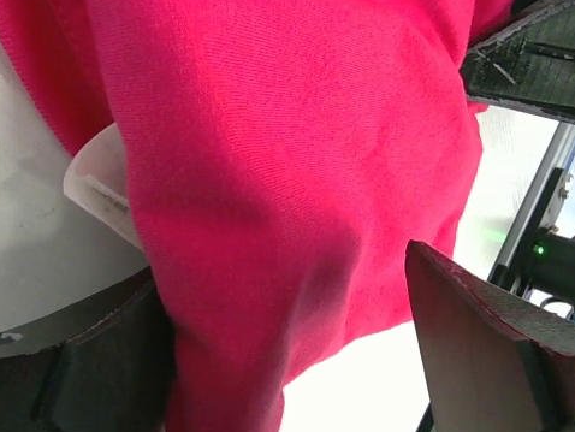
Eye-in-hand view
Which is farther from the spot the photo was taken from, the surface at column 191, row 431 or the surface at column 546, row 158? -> The surface at column 546, row 158.
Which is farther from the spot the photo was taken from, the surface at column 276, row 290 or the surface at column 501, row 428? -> The surface at column 276, row 290.
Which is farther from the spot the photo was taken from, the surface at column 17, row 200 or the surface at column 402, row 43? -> The surface at column 402, row 43.
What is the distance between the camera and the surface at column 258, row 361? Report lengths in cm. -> About 10.7 centimetres.
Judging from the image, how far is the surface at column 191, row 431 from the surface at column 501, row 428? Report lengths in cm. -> About 6.8 centimetres.
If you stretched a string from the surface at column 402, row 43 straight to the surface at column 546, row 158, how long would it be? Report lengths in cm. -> About 41.3 centimetres.
